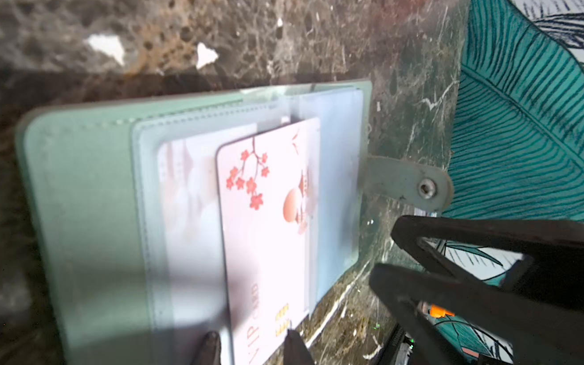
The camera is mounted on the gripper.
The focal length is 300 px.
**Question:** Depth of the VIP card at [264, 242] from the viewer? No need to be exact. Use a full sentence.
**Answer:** Looking through the camera, the VIP card at [264, 242] is about 4 in away.

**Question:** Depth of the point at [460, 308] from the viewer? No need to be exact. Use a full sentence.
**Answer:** Looking through the camera, the point at [460, 308] is about 5 in away.

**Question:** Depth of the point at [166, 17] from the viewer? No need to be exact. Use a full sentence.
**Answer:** Looking through the camera, the point at [166, 17] is about 3 in away.

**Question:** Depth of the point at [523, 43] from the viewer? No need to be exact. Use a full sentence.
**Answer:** Looking through the camera, the point at [523, 43] is about 19 in away.

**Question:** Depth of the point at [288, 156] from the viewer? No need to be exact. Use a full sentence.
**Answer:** Looking through the camera, the point at [288, 156] is about 4 in away.

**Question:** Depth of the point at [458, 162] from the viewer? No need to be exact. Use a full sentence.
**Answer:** Looking through the camera, the point at [458, 162] is about 22 in away.

